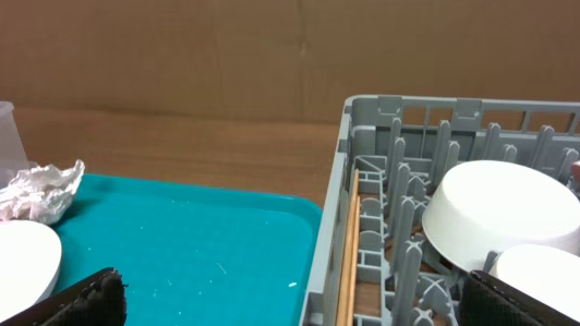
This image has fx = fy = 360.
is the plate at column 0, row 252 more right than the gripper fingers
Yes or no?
No.

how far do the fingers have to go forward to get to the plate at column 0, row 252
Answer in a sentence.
Moving straight along its axis, the tool tip reaches the level of the plate at column 0, row 252 after 20.0 cm.

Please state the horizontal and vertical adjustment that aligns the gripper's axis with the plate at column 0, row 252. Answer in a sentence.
To center the plate at column 0, row 252 on the tool axis, the gripper moves 28.6 cm left and 15.4 cm down.

